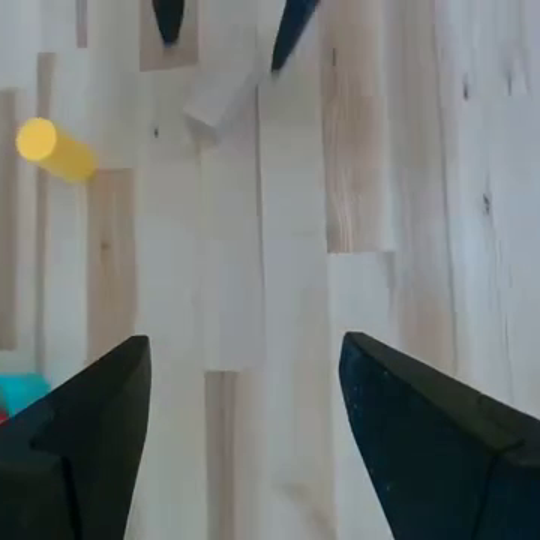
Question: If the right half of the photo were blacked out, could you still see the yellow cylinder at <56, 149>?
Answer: Yes

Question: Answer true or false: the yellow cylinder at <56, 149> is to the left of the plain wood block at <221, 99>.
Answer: True

